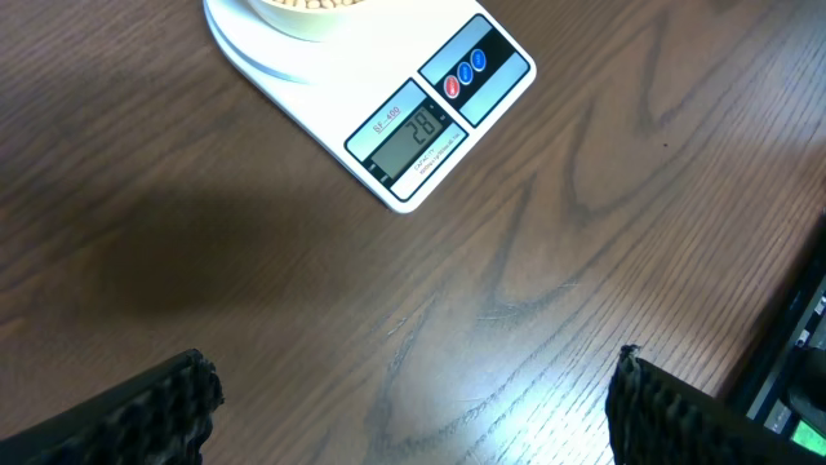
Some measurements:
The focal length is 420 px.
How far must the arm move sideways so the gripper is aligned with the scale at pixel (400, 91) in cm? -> 1.0 left
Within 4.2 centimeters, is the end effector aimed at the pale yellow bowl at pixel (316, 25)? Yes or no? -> No.
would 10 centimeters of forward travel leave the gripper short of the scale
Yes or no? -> Yes.
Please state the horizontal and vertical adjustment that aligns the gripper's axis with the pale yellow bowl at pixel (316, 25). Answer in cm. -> 5.6 left; 7.4 up
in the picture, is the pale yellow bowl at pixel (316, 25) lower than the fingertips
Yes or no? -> No.
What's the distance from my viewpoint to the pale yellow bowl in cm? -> 23.5
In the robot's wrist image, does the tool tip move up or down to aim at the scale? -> up
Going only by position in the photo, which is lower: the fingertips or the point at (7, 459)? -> The point at (7, 459).
